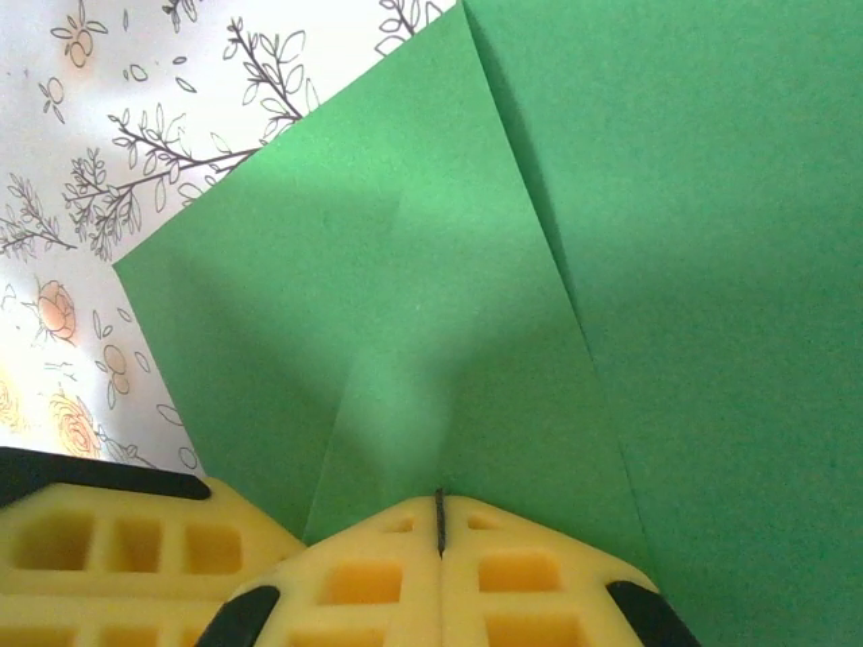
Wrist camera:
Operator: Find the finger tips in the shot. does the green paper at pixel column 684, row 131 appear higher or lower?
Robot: higher
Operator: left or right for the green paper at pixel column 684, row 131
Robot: right
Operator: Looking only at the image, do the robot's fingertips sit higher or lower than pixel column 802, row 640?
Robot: higher
